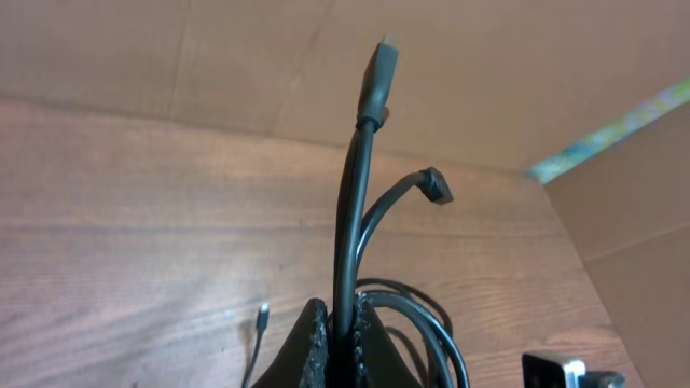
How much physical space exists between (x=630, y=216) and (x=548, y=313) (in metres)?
0.30

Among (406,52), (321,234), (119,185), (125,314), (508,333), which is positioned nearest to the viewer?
(125,314)

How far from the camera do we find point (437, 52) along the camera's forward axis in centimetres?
48.8

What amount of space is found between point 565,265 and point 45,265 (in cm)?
91.9

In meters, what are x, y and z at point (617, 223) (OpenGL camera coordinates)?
(0.608, -0.065, -0.778)

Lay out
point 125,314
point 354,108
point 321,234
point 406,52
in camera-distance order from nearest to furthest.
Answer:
point 125,314 → point 406,52 → point 321,234 → point 354,108

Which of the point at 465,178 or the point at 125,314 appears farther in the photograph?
the point at 465,178

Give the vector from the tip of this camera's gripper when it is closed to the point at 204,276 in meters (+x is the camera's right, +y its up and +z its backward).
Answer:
(-0.168, -0.064, -0.321)

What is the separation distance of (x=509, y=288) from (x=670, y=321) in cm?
33.8

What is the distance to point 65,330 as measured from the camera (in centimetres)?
33.3

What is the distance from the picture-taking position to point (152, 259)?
398mm

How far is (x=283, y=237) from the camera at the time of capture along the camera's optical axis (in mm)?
490

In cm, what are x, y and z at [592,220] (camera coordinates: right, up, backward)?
(58.3, -6.1, -82.3)

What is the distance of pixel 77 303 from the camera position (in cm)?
34.7

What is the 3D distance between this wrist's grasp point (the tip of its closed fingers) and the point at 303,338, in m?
0.03

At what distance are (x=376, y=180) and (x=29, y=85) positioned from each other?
1.621 ft

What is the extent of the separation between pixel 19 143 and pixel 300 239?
0.34m

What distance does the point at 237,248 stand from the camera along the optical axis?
452 millimetres

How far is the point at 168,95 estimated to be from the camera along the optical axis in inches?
18.10

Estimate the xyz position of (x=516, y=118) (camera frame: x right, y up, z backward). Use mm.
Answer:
(328, 147, -670)

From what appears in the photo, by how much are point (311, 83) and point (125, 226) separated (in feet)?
0.97

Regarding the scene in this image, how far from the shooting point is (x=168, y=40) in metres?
0.39

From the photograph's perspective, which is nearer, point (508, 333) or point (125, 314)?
point (125, 314)

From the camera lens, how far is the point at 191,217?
1.452 feet

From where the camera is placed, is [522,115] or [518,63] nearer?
[518,63]

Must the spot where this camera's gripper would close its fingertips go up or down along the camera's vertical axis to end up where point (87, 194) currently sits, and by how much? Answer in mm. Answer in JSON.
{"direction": "up", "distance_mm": 34}

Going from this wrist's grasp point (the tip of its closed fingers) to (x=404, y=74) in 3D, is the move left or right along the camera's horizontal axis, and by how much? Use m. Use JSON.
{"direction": "right", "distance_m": 0.087}
